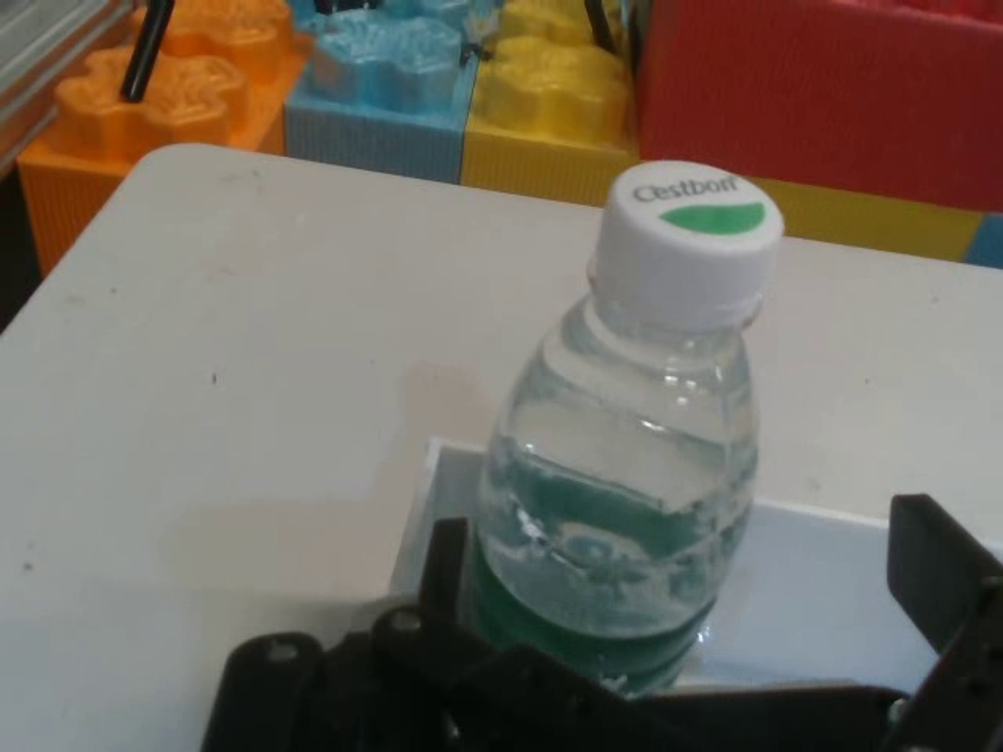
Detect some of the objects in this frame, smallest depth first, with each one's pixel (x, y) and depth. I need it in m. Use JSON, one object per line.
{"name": "clear plastic water bottle", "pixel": [615, 500], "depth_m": 0.190}
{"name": "orange toy block", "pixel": [224, 72], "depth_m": 0.726}
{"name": "red toy block", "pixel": [873, 97], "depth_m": 0.757}
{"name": "blue toy block", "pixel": [376, 91], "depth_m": 0.792}
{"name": "yellow toy block", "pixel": [547, 119], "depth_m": 0.801}
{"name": "yellow toy block", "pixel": [842, 216], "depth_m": 0.825}

